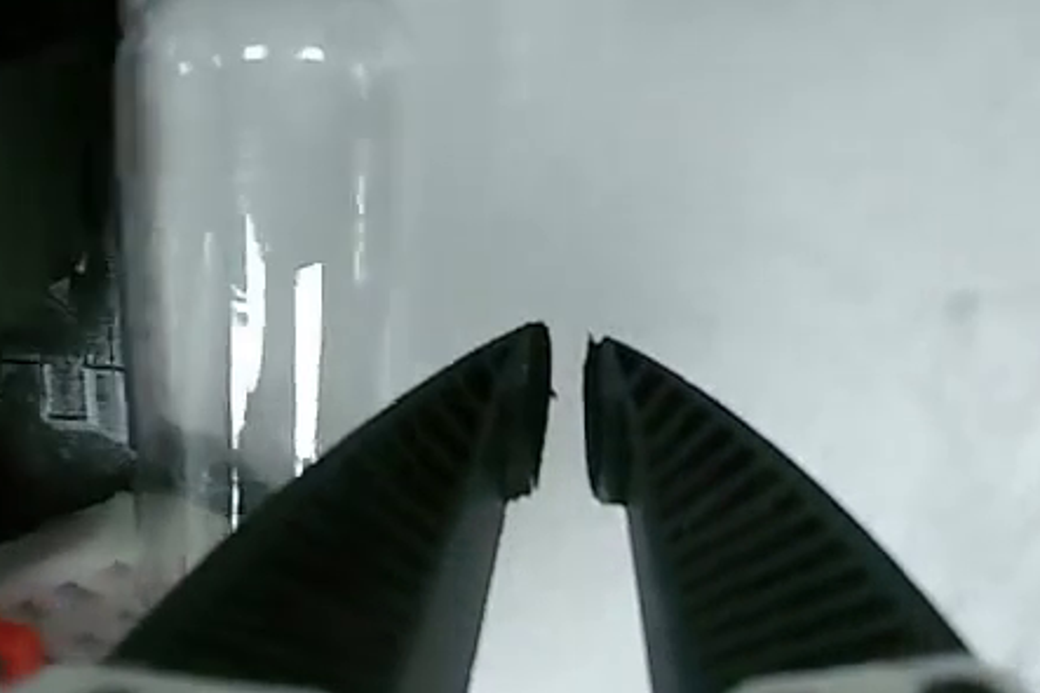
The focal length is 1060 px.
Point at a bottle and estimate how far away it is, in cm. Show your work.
Position in the image: (261, 57)
Opposite edges: (123, 217), (395, 217)
Size in pixels = 395 - 123 = 272 px
Real size ≈ 4.7 cm
Depth = focal length × real size / size in pixels = 1060 × 4.7 / 272 = 18.3 cm
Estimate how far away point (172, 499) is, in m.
0.196
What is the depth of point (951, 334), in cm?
19.2
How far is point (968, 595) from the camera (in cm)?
21.0
